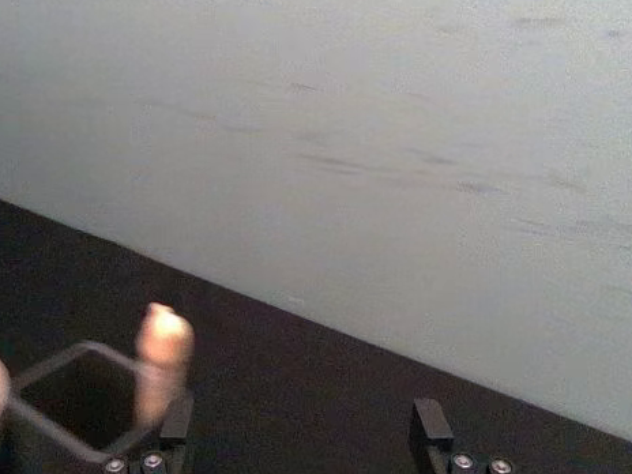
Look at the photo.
The point at 534,264 vs the point at 49,273, which is nearer the lens?
Answer:
point at 534,264
The point at 501,294 vs the point at 17,21, which is nearer the lens?
Answer:
point at 501,294
The point at 11,267 vs the point at 165,360, which is nearer the lens?
Answer:
point at 165,360
How far is the point at 11,267 located from the point at 17,21? (Unit: inches) Leave out the unit.
Answer:
11.6
